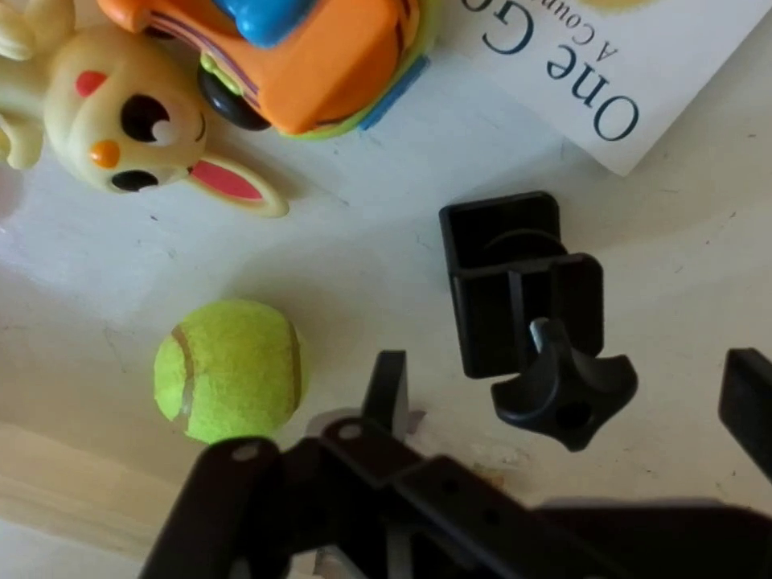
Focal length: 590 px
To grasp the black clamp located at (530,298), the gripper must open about 5.4 cm.
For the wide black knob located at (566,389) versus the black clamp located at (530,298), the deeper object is the black clamp.
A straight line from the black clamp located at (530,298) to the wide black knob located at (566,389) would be 4.8 cm long.
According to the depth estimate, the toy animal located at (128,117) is 18.9 cm from the camera.
